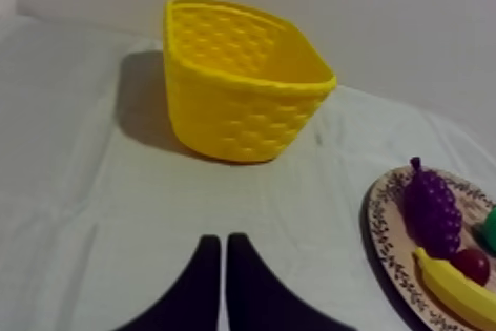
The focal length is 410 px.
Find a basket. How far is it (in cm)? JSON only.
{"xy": [242, 81], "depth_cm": 37.5}
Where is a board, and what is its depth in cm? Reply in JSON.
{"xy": [385, 240], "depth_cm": 40.6}
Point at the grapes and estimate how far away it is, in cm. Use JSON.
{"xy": [433, 207], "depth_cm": 41.5}
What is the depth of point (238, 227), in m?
0.39
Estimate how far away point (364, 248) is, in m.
0.40
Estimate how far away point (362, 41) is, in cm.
65.7
